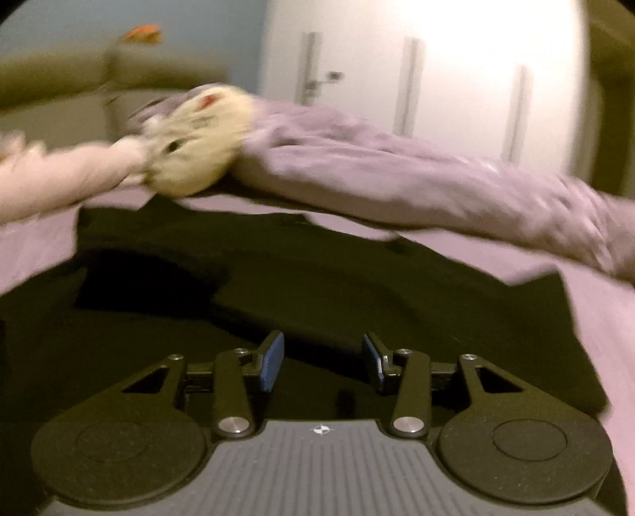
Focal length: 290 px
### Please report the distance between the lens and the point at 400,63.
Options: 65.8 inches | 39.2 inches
65.8 inches

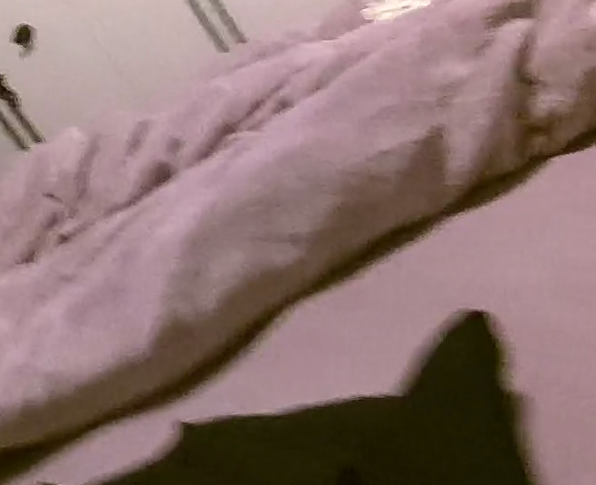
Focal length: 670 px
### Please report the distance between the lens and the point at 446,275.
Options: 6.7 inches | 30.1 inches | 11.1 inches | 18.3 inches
18.3 inches

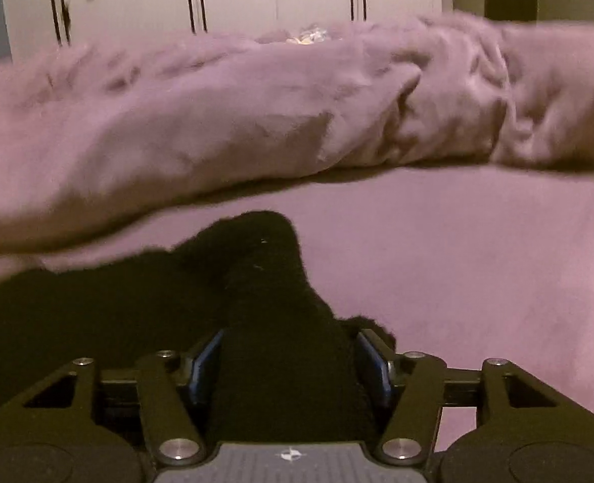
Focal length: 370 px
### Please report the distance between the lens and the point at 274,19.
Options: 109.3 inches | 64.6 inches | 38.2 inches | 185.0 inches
64.6 inches

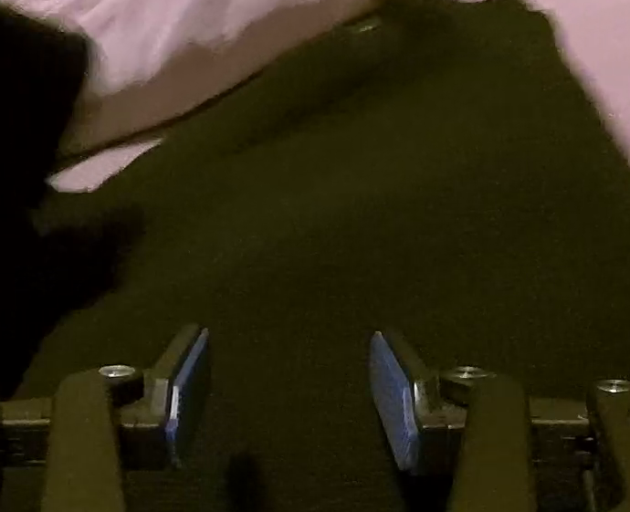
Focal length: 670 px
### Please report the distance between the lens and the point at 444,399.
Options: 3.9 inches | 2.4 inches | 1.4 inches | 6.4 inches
3.9 inches

